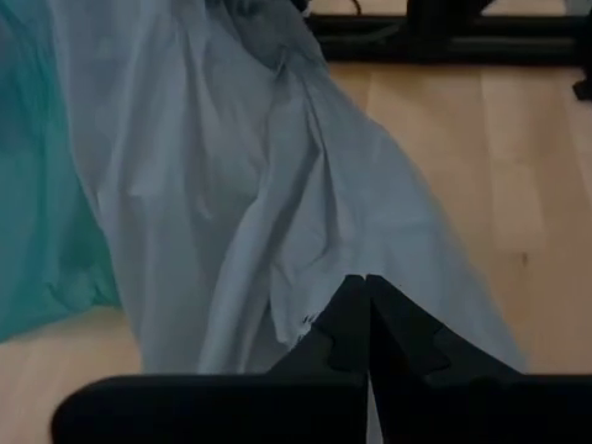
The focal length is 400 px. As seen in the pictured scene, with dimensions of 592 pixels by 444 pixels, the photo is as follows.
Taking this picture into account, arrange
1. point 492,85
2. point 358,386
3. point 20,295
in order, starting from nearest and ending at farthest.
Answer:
point 358,386, point 20,295, point 492,85

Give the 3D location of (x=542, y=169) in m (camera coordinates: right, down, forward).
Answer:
(0.244, -0.052, 0.374)

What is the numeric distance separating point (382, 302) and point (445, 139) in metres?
0.372

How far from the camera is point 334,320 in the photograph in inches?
3.03

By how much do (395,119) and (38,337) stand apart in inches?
15.92

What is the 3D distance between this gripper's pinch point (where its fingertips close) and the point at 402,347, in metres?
0.041

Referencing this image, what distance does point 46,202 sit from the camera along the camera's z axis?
40.5 centimetres

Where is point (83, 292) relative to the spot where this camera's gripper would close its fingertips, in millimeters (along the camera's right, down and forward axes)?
(-200, 40, 246)

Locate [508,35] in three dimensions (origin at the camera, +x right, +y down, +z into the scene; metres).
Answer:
(0.261, -0.229, 0.465)

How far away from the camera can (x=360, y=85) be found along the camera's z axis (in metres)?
0.477

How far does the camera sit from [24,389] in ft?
1.118

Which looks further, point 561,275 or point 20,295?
point 20,295

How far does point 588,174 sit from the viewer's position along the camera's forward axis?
362 millimetres

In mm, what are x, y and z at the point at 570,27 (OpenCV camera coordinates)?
(324, -230, 441)

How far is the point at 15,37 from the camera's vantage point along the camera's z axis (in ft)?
1.488

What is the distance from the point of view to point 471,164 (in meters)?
0.391

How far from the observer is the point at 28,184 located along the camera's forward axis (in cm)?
42.2

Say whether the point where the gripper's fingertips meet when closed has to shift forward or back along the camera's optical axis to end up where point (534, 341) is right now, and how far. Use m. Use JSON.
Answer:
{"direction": "forward", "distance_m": 0.185}

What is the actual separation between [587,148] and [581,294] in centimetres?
16.6

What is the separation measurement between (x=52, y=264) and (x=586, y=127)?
533mm

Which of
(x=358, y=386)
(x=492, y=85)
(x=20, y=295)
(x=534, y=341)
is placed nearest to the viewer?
(x=358, y=386)

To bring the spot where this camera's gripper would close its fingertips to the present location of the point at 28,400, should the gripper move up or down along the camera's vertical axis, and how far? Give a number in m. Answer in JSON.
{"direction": "down", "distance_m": 0.122}

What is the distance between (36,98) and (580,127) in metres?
0.579

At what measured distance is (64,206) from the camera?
1.247 ft

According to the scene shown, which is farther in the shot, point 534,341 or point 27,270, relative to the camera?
point 27,270
